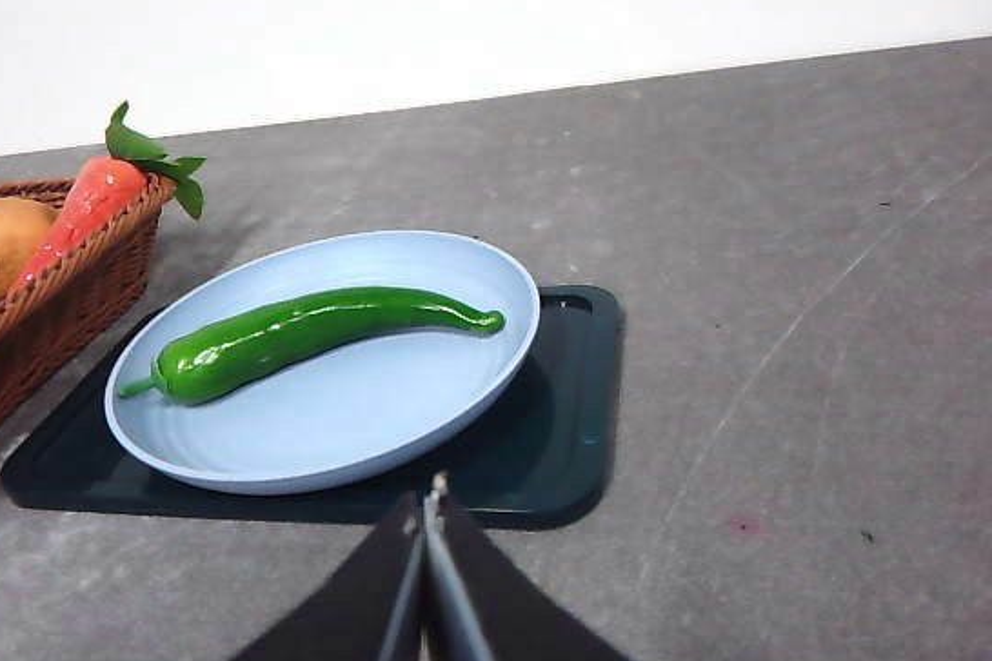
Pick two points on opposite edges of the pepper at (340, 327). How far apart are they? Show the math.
True size ≈ 14.4 cm
Opposite edges: (151, 373), (456, 300)
Size in pixels = sqrt((456 - 151)^2 + (373 - 300)^2) = 314 px
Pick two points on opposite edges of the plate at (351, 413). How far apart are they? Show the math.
True size ≈ 18.9 cm
Opposite edges: (113, 434), (537, 293)
Size in pixels = sqrt((537 - 113)^2 + (434 - 293)^2) = 447 px
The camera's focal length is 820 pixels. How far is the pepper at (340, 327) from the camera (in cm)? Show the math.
Distance = focal length * true size / size in pixels = 820 * 14.4 / 314 = 37.6 cm
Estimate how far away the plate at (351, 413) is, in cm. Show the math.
Distance = focal length * true size / size in pixels = 820 * 18.9 / 447 = 34.7 cm
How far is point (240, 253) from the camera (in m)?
0.540
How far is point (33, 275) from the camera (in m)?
0.436
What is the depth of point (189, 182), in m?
0.518
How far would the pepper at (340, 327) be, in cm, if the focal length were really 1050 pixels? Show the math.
Distance = focal length * true size / size in pixels = 1050 * 14.4 / 314 = 48.2 cm
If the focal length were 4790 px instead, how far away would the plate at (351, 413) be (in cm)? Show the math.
Distance = focal length * true size / size in pixels = 4790 * 18.9 / 447 = 202.5 cm
